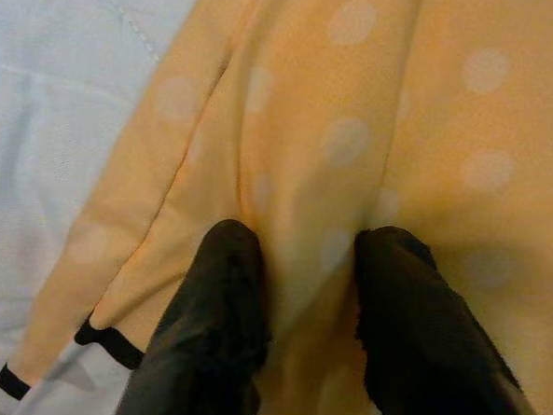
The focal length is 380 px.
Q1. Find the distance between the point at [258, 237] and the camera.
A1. 3.4 inches

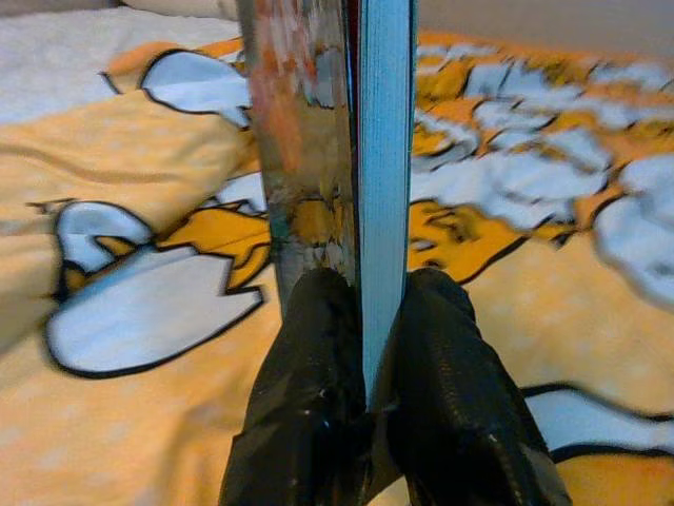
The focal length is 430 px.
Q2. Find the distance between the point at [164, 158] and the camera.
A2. 14.6 inches

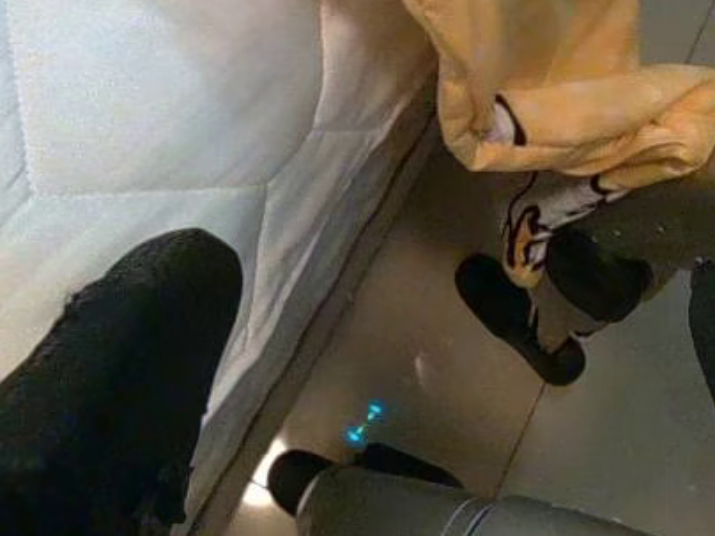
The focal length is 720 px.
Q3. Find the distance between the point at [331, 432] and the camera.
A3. 32.6 inches

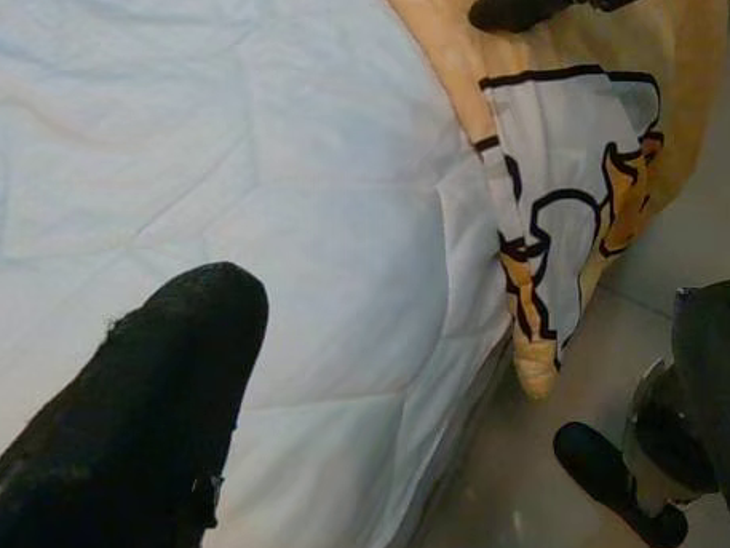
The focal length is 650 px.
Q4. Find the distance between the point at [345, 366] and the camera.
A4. 12.5 inches

